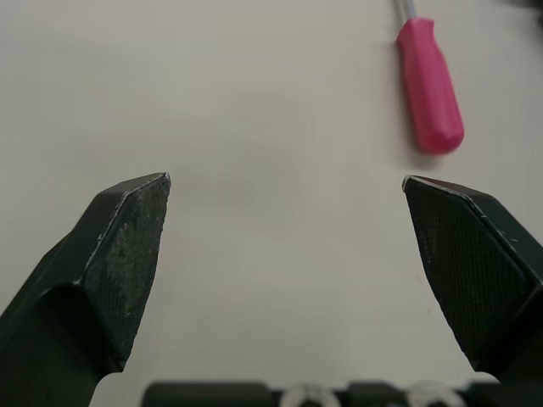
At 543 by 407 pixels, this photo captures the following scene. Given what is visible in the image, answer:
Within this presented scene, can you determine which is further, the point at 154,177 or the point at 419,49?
the point at 419,49

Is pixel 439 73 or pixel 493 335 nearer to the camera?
pixel 493 335

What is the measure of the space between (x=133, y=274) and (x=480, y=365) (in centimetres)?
7.3

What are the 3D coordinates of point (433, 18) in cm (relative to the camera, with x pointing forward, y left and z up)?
(22.9, -11.4, 12.9)

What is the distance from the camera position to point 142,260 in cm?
7.5

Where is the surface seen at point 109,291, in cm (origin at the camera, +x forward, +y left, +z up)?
(6.1, 3.0, -1.6)

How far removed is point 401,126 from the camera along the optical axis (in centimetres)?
19.2

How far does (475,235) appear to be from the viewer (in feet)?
0.216

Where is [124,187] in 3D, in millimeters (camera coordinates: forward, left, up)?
(75, 33, 3)

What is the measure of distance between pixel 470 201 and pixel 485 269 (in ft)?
0.048

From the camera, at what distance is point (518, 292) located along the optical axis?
5.6 cm

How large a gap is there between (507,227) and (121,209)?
75 mm

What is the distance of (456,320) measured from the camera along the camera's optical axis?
7.1 centimetres

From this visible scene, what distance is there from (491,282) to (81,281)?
0.240ft

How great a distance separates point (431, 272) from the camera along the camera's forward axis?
82 millimetres

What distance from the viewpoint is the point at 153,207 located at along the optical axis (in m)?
0.085

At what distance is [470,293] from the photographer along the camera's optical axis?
6.7 centimetres

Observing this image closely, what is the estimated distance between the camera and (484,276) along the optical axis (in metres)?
0.063

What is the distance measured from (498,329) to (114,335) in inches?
2.82

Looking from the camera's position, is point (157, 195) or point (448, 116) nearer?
point (157, 195)

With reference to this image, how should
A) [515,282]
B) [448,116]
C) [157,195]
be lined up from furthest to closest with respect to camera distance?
1. [448,116]
2. [157,195]
3. [515,282]

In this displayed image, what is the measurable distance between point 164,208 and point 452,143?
15.6cm

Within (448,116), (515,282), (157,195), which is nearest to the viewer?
(515,282)
